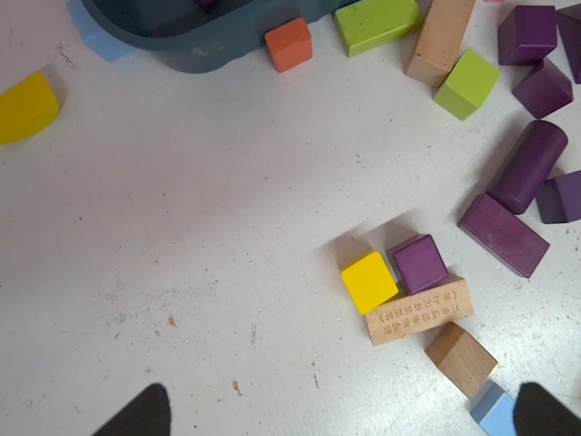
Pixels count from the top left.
Tap the small dark-purple wooden cube at (x=526, y=33) on its side farthest from the yellow cube at (x=369, y=283). Does it scoot left or right as the camera sees it?
left
From the wrist camera's view, which side of the small dark-purple wooden cube at (x=526, y=33) faces toward the gripper: right or left?
left
